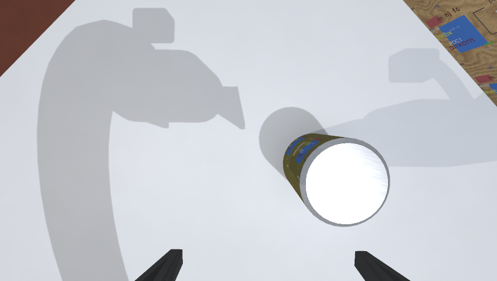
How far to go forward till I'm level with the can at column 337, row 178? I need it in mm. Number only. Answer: 90
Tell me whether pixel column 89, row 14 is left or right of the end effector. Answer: left
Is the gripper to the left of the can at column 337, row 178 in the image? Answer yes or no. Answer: Yes.
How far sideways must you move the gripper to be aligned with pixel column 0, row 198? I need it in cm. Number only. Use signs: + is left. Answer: 32.0
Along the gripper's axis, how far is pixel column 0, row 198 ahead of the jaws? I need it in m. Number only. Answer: 0.200
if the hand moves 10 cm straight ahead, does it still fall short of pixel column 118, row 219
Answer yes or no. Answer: Yes.
